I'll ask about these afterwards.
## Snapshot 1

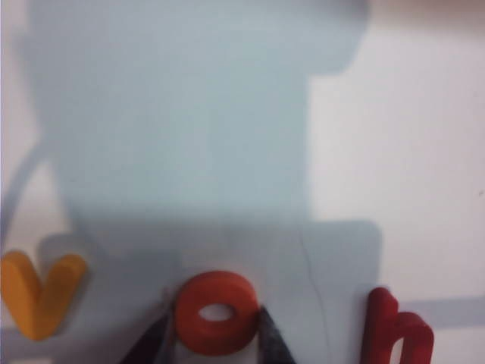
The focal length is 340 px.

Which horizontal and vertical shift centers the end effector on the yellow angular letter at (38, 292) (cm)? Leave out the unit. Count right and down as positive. (-4.7, -0.8)
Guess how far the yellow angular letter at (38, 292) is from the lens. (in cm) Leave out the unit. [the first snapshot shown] 9.2
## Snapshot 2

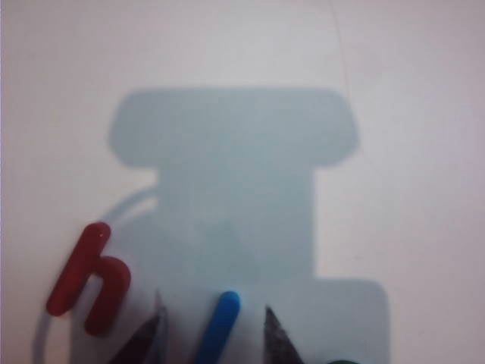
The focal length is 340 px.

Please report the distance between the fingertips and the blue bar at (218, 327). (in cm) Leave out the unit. 1.5
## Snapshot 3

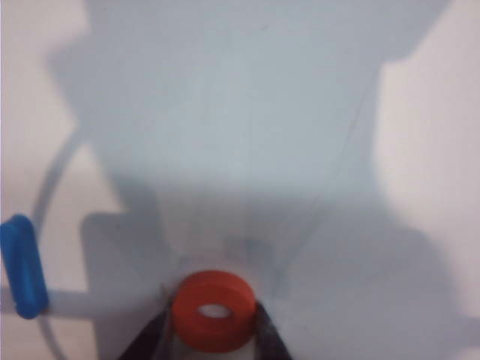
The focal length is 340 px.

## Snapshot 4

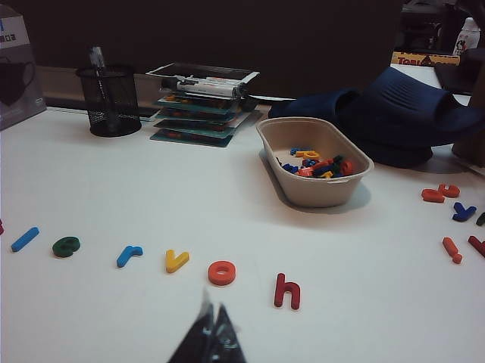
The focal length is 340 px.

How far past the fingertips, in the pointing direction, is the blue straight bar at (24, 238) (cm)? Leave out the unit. 19.0
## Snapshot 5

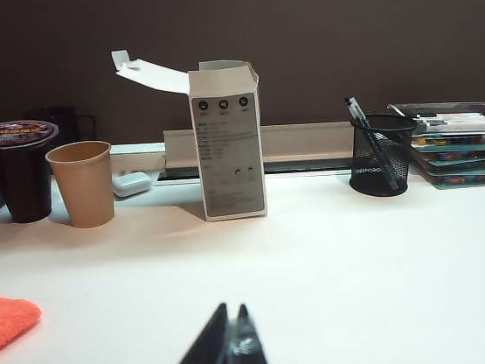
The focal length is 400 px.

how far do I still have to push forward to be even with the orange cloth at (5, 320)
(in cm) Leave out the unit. 15.8
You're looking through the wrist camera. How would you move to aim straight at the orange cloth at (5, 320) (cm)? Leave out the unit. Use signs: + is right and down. (-21.4, 20.0)
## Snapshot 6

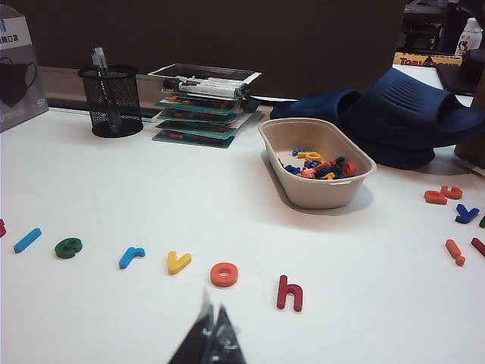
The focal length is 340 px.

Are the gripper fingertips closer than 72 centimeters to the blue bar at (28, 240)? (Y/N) Y.
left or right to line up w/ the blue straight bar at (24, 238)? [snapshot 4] left
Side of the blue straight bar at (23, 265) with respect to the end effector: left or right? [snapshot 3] left
